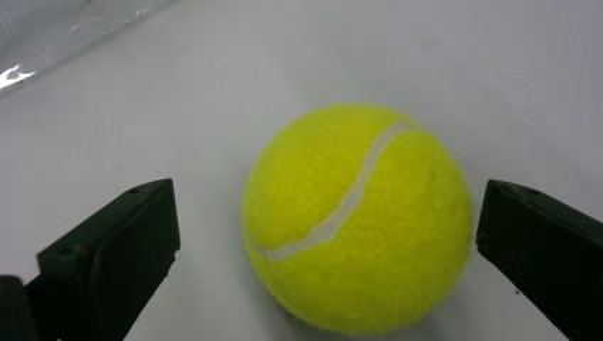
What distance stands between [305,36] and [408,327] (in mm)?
142

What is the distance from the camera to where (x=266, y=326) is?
0.120 metres

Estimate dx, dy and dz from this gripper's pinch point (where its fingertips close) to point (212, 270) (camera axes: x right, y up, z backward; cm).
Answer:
(-4.6, -3.5, -1.6)

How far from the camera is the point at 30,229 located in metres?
0.143

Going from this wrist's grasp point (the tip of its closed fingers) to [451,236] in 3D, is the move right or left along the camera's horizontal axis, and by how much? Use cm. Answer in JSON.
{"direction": "right", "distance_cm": 2.6}

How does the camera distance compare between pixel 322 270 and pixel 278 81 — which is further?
pixel 278 81

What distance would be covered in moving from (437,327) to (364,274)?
0.071 m

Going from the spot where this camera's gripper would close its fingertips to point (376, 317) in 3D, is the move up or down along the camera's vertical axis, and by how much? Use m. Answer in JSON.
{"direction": "down", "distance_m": 0.027}

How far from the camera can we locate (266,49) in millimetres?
161

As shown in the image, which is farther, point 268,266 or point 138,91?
point 138,91

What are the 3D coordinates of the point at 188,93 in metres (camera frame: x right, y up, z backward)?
(-0.057, 0.039, -0.157)

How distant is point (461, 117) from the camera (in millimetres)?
139

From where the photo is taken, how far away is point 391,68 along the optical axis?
0.491 ft

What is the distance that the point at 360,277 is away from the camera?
6.5 cm

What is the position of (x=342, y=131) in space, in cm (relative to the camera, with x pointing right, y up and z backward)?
(1.0, 0.9, -7.5)

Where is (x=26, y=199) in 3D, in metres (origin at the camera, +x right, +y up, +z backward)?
(-0.132, -0.014, -0.148)

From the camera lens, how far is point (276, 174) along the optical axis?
0.249 ft

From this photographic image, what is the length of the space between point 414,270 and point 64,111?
0.184 meters

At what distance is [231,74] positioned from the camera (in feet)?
0.518

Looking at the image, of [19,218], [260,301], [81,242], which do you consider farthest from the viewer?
[19,218]

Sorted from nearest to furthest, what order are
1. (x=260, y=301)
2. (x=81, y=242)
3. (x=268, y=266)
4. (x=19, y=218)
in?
(x=81, y=242)
(x=268, y=266)
(x=260, y=301)
(x=19, y=218)

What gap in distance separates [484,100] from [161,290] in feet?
0.538

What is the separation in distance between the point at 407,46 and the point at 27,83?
206 millimetres

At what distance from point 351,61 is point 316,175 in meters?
0.103

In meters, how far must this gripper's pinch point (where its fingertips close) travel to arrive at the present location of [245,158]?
0.048

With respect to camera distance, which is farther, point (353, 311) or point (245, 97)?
point (245, 97)

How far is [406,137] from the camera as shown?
0.074 m
